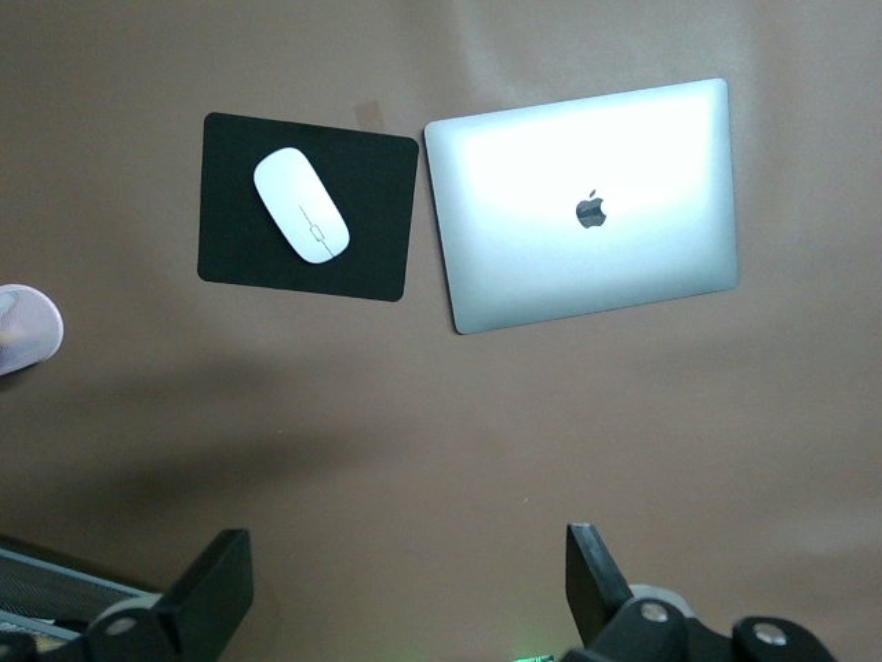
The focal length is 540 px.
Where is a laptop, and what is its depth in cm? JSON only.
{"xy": [586, 206], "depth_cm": 53.5}
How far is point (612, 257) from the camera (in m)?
0.546
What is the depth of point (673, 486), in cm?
60.2
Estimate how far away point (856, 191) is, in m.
0.553
